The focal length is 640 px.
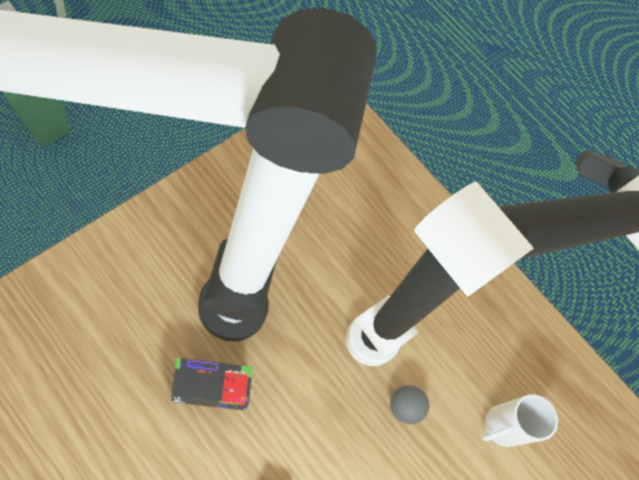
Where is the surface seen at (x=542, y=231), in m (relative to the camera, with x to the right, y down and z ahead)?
(0.214, -0.008, 0.650)

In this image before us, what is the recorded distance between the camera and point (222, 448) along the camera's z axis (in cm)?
106.4

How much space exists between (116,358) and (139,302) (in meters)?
0.108

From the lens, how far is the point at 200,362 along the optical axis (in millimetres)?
1046

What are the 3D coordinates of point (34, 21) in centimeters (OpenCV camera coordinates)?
(-25.6, -19.6, 56.3)

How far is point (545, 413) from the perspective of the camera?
112.1 cm

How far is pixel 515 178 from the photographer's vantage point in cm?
234.5

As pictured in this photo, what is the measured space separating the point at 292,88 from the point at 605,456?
3.303 ft

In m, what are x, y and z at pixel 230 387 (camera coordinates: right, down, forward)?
(-0.147, 0.241, 1.041)

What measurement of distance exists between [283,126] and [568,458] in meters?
0.939

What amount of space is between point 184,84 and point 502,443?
35.06 inches

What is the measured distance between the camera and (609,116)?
2.543 meters

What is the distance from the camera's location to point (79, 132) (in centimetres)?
206.6

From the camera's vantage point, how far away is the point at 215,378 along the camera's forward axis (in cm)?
104.2

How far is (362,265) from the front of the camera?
1.251 meters

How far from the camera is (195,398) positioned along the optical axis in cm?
102.3
